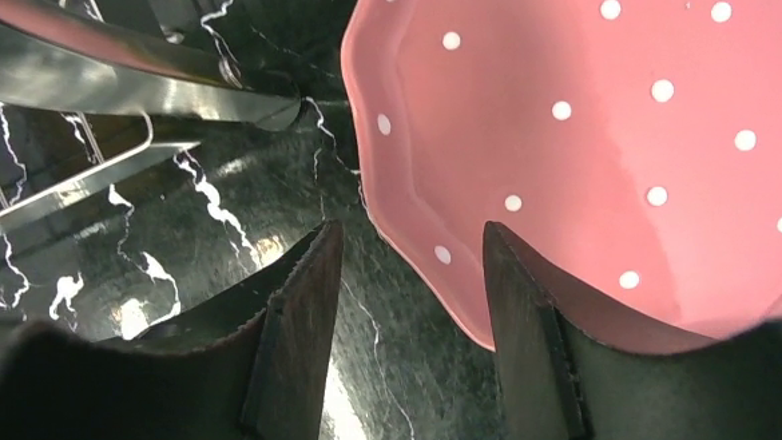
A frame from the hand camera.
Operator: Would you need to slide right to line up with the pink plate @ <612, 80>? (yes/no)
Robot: Yes
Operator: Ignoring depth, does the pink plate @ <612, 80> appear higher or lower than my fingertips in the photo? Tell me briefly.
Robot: The pink plate @ <612, 80> is higher in the photo.
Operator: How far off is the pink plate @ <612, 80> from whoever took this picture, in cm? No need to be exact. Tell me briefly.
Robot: The pink plate @ <612, 80> is at a depth of 18 cm.
